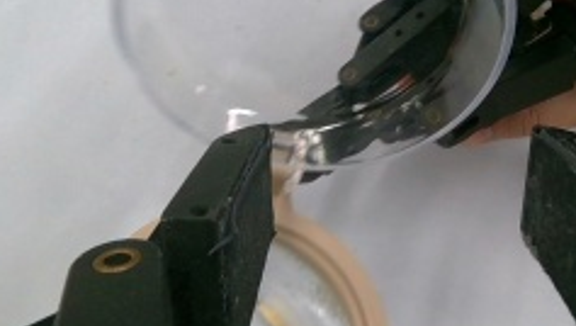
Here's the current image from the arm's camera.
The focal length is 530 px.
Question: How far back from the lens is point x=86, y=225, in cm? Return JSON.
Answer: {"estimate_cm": 22.7}

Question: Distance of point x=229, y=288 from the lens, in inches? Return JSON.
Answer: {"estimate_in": 3.1}

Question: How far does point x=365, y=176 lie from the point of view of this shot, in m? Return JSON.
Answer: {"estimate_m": 0.266}

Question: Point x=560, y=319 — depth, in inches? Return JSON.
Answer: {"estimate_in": 10.0}

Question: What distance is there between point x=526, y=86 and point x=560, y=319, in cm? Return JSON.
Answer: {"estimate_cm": 15.1}

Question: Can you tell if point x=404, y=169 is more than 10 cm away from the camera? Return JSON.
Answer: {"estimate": true}

